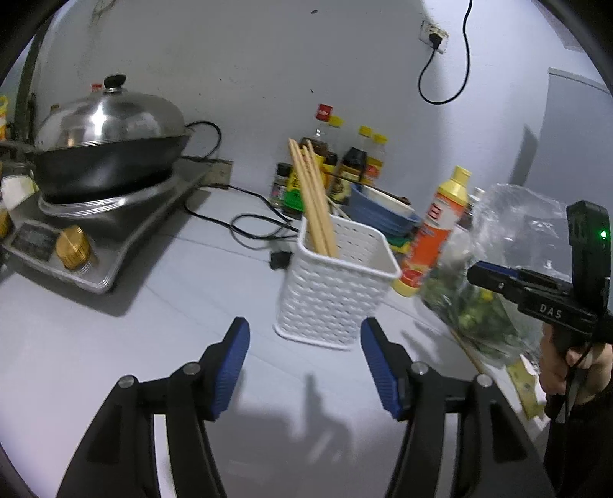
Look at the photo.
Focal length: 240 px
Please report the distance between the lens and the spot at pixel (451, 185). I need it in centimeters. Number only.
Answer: 28.6
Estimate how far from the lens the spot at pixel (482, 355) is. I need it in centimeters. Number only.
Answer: 29.8
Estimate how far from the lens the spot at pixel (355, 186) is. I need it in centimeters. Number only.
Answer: 47.6
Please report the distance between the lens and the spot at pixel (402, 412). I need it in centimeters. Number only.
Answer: 6.1
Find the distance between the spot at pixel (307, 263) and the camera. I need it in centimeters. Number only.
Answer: 19.7
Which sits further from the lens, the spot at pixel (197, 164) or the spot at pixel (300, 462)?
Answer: spot at pixel (197, 164)
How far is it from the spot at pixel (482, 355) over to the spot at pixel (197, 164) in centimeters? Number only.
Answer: 67.7
